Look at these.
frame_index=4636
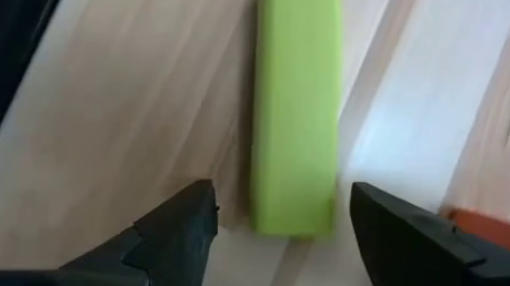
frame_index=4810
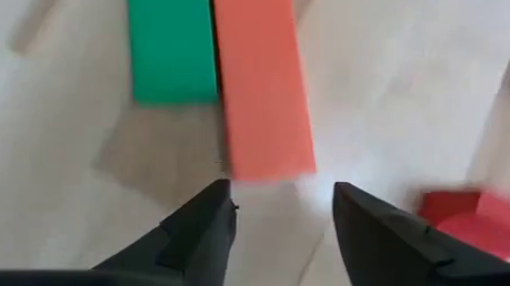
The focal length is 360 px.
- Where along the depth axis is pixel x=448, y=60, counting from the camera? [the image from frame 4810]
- 15.0 cm
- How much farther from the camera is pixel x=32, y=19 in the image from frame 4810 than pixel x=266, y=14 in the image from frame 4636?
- 3.5 cm
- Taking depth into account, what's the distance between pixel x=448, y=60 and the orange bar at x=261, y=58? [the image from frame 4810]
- 8.1 cm
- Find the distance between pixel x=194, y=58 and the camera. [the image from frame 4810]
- 12.7 cm
